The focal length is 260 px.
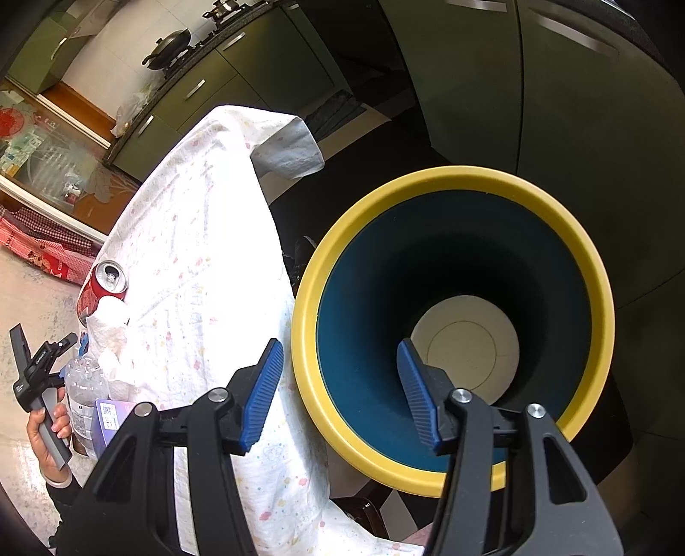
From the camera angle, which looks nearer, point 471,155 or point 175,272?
point 175,272

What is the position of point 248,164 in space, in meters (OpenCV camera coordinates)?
(-0.101, -0.129, 0.259)

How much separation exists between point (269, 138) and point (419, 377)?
16.27 inches

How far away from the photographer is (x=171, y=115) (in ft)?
3.261

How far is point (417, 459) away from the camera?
14.3 centimetres

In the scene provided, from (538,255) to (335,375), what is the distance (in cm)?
19.3

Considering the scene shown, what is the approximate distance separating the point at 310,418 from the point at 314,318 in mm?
83

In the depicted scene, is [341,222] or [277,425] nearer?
[277,425]

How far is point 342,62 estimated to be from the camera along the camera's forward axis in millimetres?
887

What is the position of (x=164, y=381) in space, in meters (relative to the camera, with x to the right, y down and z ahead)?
(-0.159, 0.091, 0.187)

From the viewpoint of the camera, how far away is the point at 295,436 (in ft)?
0.544

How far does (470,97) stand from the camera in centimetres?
44.2

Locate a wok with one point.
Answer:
[169, 46]

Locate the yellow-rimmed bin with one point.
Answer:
[450,175]

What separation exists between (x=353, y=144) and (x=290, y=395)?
1220 mm

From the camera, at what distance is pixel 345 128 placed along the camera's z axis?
1215 millimetres

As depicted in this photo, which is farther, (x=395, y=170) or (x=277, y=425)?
(x=395, y=170)

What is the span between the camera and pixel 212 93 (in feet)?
3.332

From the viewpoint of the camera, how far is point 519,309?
0.759ft
